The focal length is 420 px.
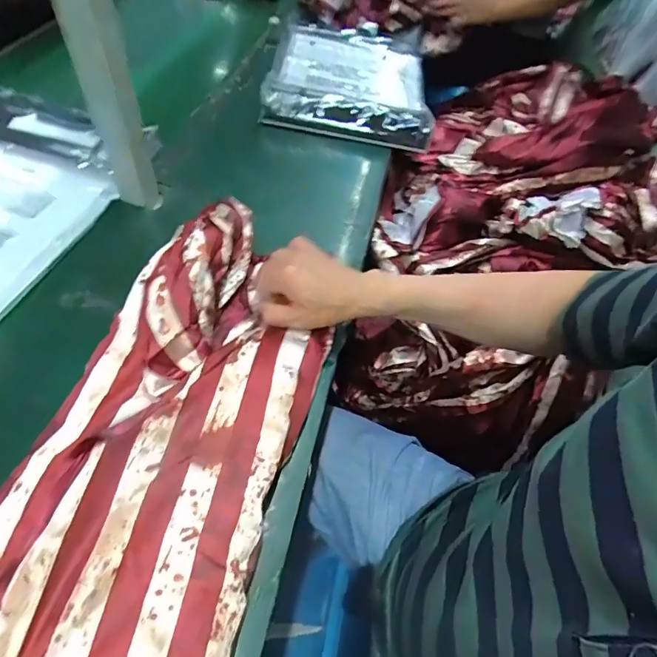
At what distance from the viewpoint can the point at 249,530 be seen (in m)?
0.335

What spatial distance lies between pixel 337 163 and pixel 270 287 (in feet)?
1.326

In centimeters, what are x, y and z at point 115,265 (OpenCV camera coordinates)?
(-25.9, -7.6, 51.4)

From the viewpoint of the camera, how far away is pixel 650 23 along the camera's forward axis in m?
1.187

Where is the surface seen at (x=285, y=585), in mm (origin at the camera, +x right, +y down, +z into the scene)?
(-104, 631, 1037)

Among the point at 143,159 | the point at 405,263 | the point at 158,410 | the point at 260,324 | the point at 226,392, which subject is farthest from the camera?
the point at 405,263

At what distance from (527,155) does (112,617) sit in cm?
92.5

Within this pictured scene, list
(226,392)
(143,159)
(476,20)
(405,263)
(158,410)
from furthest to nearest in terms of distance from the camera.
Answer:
(476,20) → (405,263) → (143,159) → (226,392) → (158,410)

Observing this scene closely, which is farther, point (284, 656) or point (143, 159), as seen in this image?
point (284, 656)

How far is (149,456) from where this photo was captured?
0.342 meters

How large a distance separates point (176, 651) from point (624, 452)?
0.302 metres

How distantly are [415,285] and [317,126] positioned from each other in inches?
18.05

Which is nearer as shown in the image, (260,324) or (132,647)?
(132,647)

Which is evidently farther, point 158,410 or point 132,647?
point 158,410

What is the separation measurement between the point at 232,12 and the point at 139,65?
0.524 meters

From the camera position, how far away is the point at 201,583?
0.998 feet

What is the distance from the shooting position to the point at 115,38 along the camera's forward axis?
437 mm

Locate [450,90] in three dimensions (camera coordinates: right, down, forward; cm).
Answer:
(39.8, -77.9, 138.2)

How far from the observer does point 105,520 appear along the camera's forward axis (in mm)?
307

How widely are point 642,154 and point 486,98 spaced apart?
477mm

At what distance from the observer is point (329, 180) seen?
76.1 cm

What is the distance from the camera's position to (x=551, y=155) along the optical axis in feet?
2.660

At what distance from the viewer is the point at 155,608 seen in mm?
290
